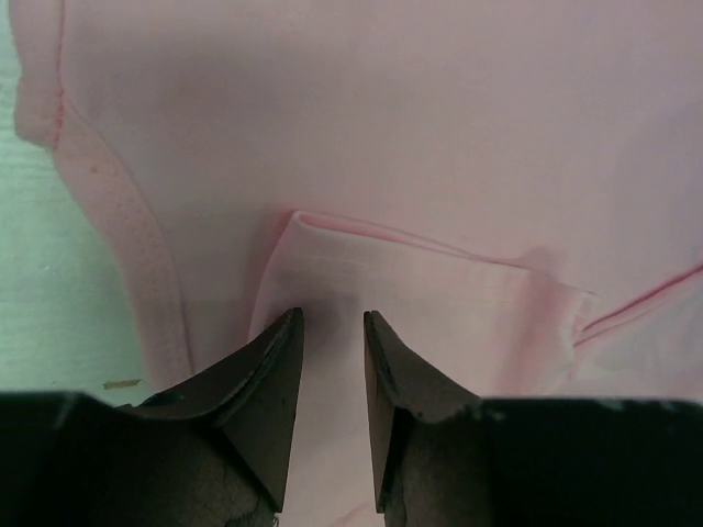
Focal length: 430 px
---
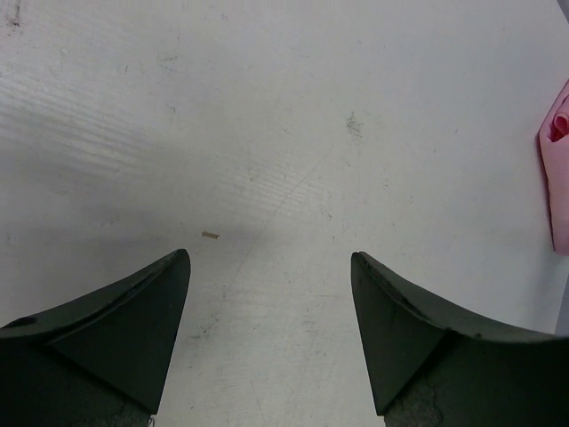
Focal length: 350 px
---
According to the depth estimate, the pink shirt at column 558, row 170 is 17.5in from the camera.
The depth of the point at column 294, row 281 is 9.3in.
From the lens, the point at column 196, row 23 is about 6.8in away.
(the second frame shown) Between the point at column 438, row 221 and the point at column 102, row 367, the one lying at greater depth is the point at column 438, row 221.
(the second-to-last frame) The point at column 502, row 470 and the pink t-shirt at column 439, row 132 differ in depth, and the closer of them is the point at column 502, row 470.
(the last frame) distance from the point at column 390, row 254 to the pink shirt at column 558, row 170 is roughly 12.5in
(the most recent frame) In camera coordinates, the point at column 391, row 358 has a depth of 3.7in.
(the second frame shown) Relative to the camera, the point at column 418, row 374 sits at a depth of 3.0in.
